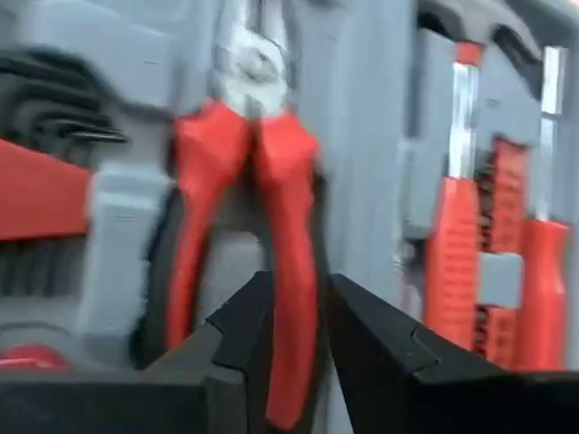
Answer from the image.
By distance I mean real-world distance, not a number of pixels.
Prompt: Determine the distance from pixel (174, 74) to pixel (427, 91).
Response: About 9.2 cm apart.

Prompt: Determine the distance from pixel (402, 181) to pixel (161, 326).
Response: About 9.3 cm apart.

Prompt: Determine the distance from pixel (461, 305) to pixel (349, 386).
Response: About 8.1 cm apart.

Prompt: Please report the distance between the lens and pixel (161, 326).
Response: I'd estimate 9.8 cm.

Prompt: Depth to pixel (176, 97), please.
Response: It's roughly 11.0 cm from the lens.

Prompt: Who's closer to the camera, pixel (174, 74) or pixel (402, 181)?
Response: It looks like pixel (174, 74) is nearer.

